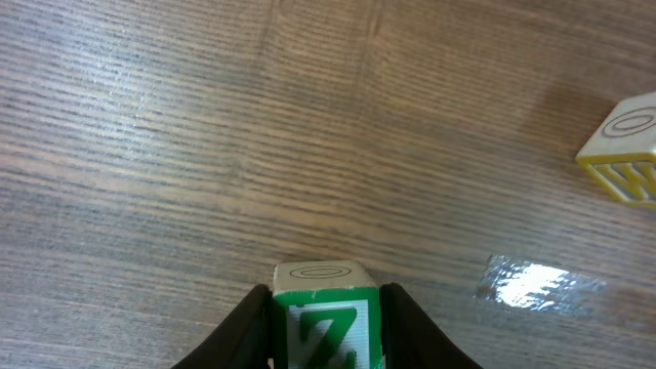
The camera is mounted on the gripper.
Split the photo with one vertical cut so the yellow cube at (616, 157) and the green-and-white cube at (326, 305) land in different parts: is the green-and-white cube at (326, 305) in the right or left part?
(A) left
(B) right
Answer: A
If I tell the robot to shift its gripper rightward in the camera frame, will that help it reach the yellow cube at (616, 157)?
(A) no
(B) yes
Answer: B
